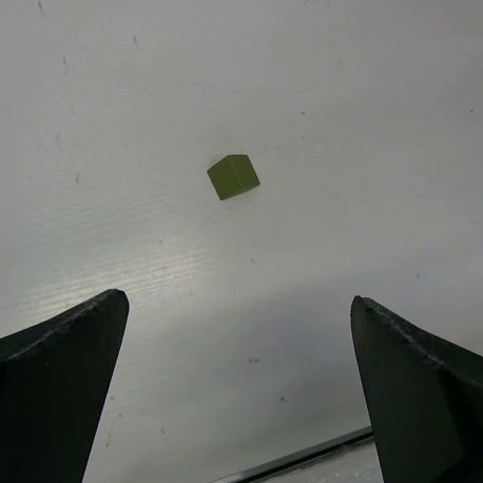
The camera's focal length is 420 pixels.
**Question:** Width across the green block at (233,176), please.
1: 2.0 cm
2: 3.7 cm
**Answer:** 2

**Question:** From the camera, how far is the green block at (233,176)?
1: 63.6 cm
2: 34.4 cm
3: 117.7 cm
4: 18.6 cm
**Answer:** 2

